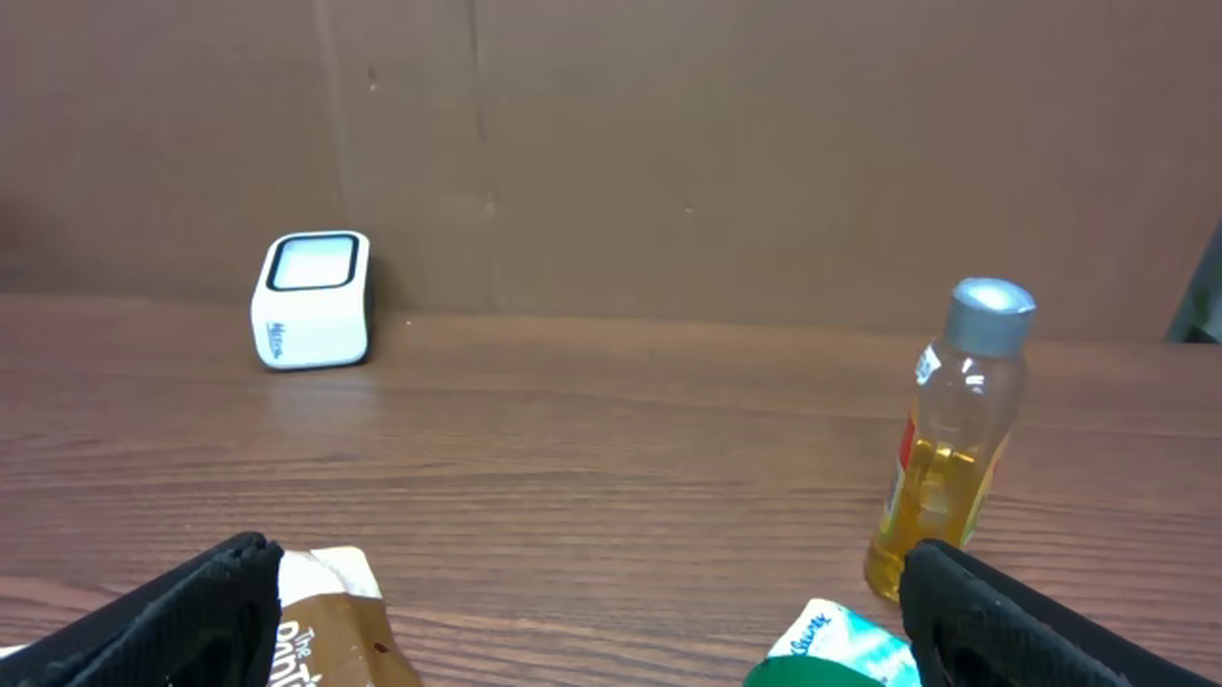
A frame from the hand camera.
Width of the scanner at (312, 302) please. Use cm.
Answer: Somewhere near 9 cm.
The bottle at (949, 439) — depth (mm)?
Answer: Close to 276 mm.
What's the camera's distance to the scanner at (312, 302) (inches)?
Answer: It's 20 in away.
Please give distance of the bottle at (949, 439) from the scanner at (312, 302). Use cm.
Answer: I'd say 47 cm.
